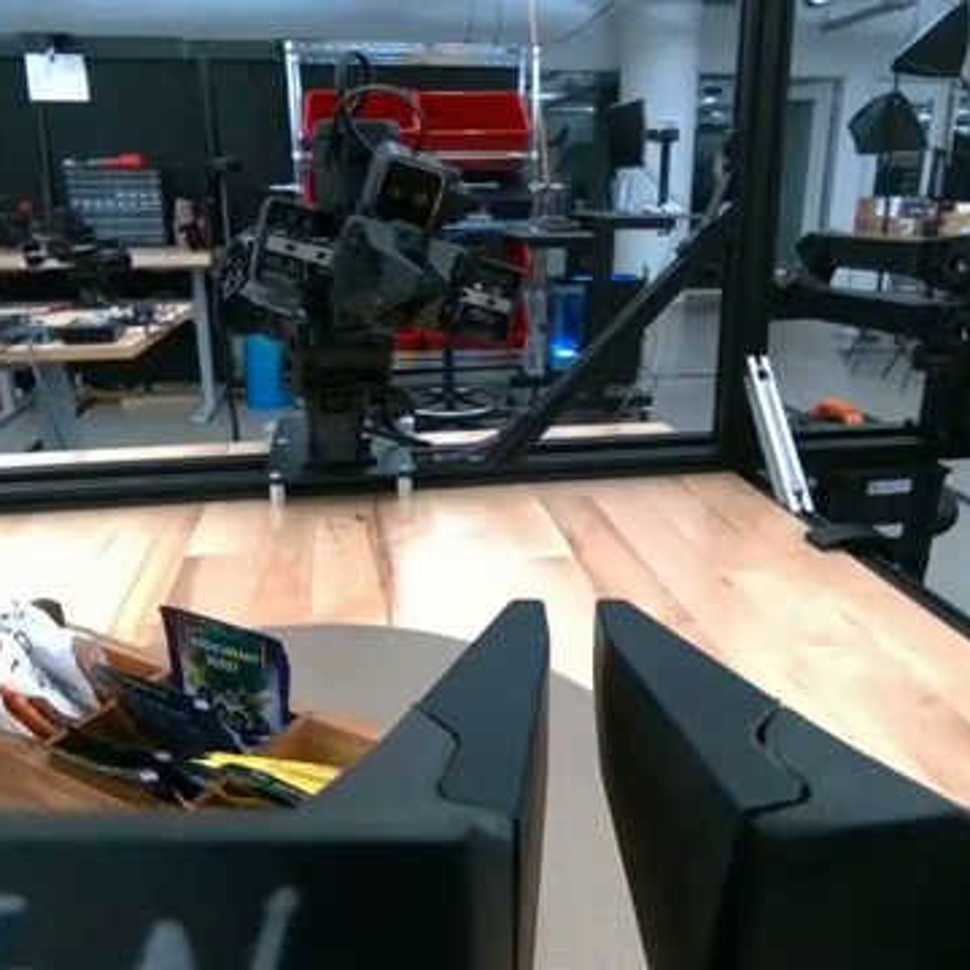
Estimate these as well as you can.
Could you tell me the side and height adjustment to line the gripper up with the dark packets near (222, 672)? Left 0.120 m, down 0.133 m.
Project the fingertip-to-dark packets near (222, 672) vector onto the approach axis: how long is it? About 0.209 m.
